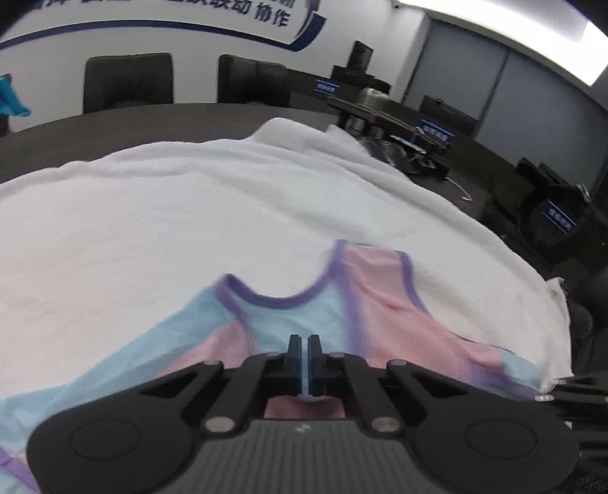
Q: How far into the scene is the spot at pixel (397, 40), counting from the camera, in inches?
A: About 115.0 inches from the camera.
Q: Where along the depth axis is the spot at pixel (517, 136), counting from the camera, in inches?
A: Roughly 103.7 inches from the viewpoint.
Q: Figure out the depth difference between the spot at pixel (477, 153) and the closer spot at pixel (137, 331)
Answer in inches.
A: 61.5 inches.
Q: i need the depth for the spot at pixel (334, 329)
Answer in inches.
A: I'd estimate 7.4 inches.
Q: What's the 3D distance the spot at pixel (137, 331) to the spot at pixel (334, 329), in inches?
A: Close to 5.0 inches.
Q: Any idea how far the spot at pixel (271, 477) is from the spot at pixel (103, 292), in inches?
A: ~7.0 inches
Q: What's farther from the viewpoint: the spot at pixel (103, 292) or the spot at pixel (271, 477)?
A: The spot at pixel (103, 292) lies farther out.
